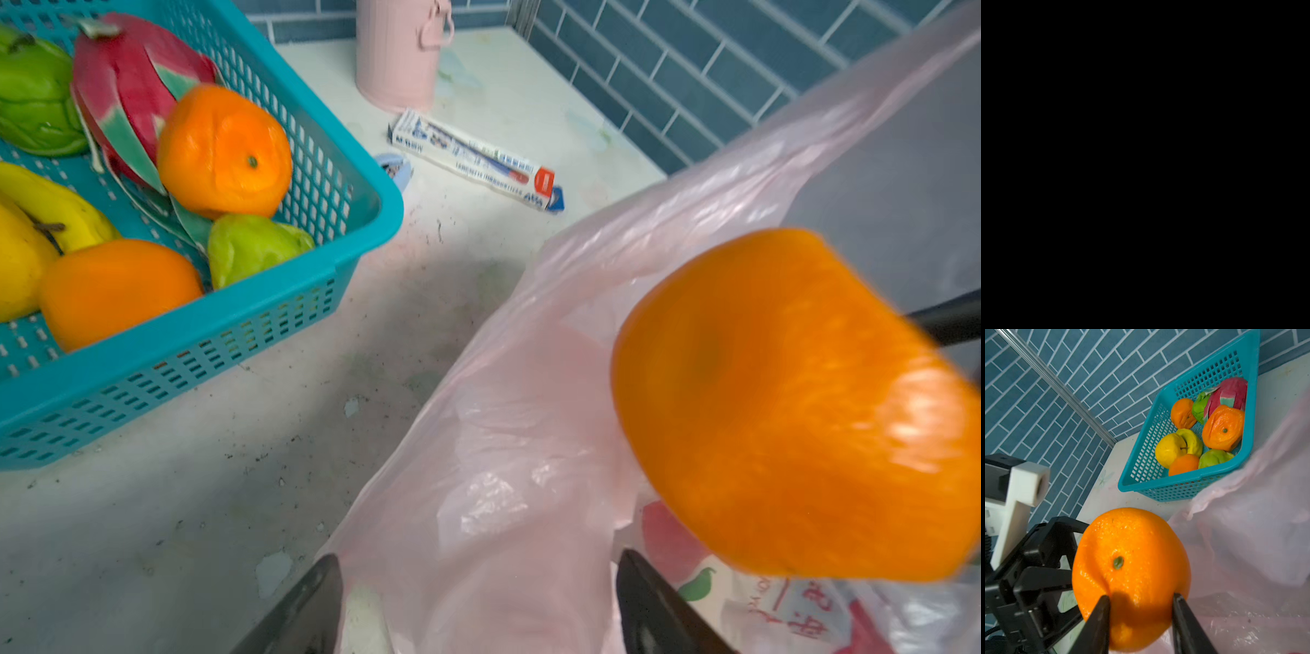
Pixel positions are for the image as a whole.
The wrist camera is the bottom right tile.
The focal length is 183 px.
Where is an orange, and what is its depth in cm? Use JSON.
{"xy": [1130, 567], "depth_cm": 9.4}
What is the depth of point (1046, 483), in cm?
15.2
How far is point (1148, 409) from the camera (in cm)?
71.2
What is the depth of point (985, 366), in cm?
61.4
